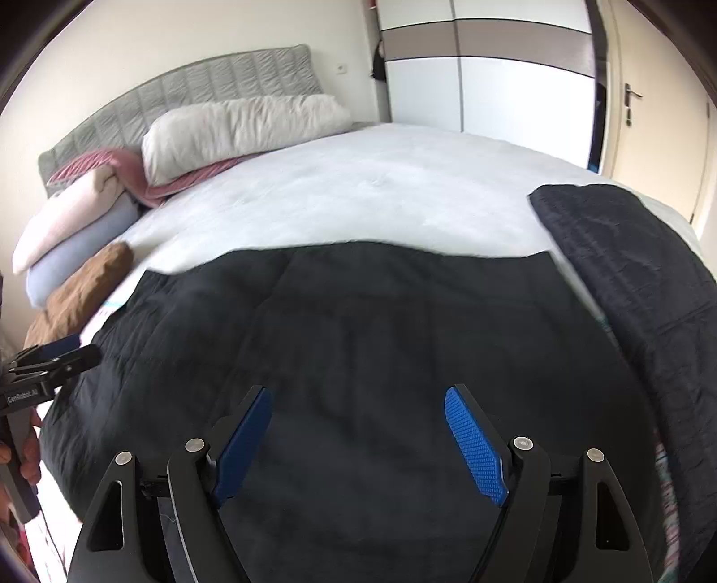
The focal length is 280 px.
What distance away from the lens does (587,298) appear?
9.44 inches

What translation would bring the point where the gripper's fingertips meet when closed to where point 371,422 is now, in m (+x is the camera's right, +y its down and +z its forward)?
(0.006, 0.035, 0.045)

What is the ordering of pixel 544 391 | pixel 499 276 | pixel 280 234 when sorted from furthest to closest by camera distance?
pixel 280 234, pixel 499 276, pixel 544 391

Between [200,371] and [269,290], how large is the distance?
0.108 m

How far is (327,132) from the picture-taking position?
3.168 feet

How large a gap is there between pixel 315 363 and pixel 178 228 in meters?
0.605

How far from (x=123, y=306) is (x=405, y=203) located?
0.482 m

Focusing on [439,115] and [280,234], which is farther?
[439,115]

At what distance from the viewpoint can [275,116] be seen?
84.0cm

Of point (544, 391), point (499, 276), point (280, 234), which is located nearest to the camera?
point (544, 391)

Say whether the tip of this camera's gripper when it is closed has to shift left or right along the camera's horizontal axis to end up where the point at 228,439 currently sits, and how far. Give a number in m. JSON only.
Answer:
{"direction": "left", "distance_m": 0.041}

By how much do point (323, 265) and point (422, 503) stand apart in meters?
0.237

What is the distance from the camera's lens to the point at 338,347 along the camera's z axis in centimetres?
21.5

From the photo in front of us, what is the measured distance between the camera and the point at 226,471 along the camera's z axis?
61 millimetres

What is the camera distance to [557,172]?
0.555 meters

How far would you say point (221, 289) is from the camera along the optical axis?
10.83 inches

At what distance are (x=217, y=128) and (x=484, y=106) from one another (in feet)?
5.103

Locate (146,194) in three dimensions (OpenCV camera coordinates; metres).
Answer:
(-0.803, -0.452, 0.729)

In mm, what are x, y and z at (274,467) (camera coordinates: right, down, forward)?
(-57, 101, 157)

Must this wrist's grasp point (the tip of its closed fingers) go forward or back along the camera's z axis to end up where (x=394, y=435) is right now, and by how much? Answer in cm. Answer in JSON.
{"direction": "forward", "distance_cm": 3.6}

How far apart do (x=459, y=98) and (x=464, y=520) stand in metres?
2.066

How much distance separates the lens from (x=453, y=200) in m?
0.441

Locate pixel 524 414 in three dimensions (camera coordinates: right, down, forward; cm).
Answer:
(11.2, 6.8, 15.5)

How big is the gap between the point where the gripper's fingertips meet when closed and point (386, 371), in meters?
0.071

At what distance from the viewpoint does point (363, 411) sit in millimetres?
180

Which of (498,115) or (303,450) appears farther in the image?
(498,115)

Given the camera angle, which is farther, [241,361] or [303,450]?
[241,361]
